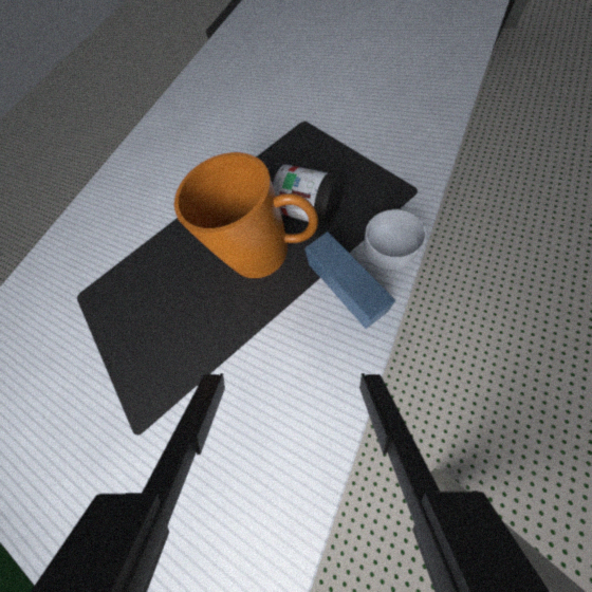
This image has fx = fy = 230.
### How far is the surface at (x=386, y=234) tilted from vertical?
about 90°

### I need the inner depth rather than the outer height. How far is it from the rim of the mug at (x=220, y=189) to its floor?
about 4 in

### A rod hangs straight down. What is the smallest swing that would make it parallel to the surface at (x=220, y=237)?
about 0°

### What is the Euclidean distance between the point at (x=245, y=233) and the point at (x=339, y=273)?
about 4 in

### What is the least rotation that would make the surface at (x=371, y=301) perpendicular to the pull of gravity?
about 0°

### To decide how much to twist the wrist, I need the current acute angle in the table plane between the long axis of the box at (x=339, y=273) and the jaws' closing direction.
about 54°

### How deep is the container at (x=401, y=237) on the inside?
about 1 in

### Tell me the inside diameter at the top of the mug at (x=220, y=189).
about 3 in

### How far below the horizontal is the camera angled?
about 67°

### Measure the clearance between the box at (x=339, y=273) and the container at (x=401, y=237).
about 1 in

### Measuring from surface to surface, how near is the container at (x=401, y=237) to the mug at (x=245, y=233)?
about 2 in

